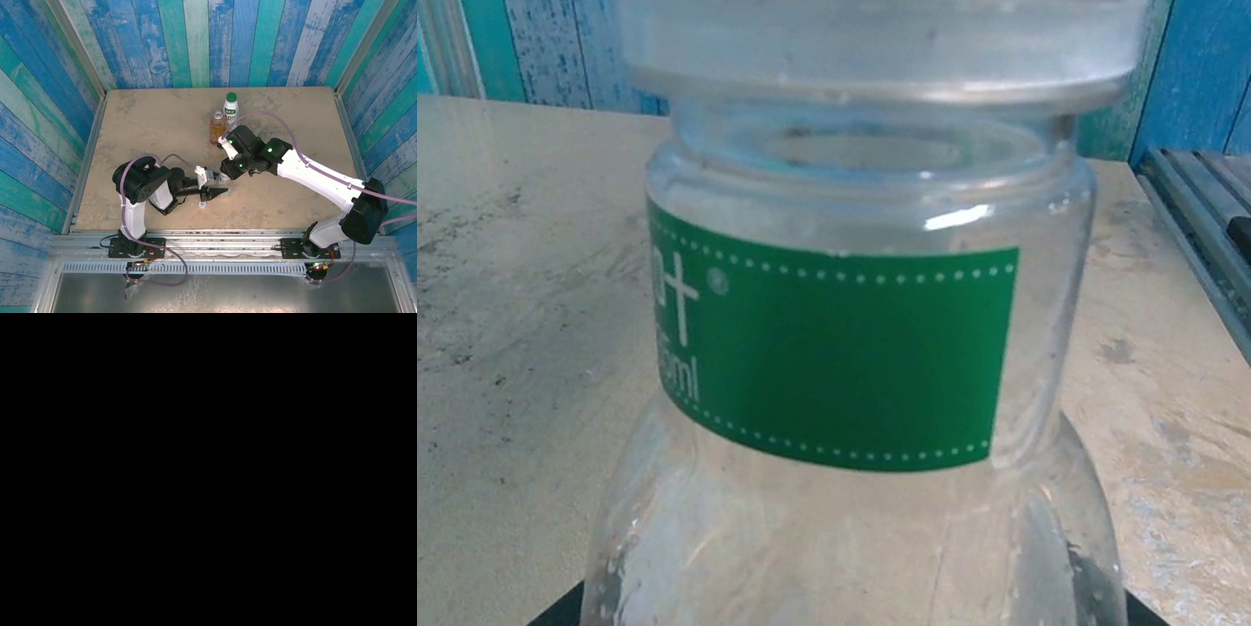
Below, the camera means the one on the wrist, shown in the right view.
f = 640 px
- From where the camera is, is the spot at pixel (1243,11) the more distant one compared to the spot at pixel (512,516)? (Y/N)
= Y
- From where the camera is, is the spot at pixel (1197,483) the more distant one compared to the spot at pixel (581,65)? (Y/N)
= N
- From where the camera is, is the spot at pixel (1218,160) the more distant one compared to the spot at pixel (1162,361)? (Y/N)
= Y
- Is the separation between the spot at pixel (615,308) and the camera under 40 cm? (Y/N)
= Y
- Estimate the true distance between the spot at pixel (1162,361) and the spot at pixel (512,516). Measure in cm. Leave out the unit.
= 26.6
